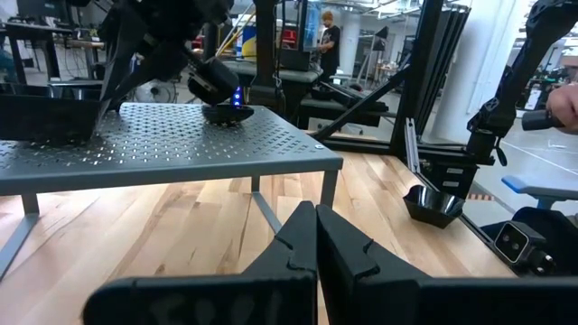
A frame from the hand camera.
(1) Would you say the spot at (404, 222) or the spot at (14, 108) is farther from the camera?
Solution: The spot at (404, 222)
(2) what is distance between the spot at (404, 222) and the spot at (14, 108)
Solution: 49.4 cm
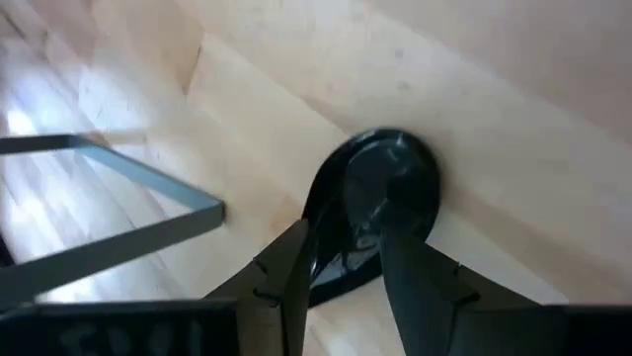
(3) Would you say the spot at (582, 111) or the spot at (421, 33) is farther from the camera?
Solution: The spot at (421, 33)
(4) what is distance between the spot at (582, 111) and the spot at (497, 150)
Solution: 2.5 cm
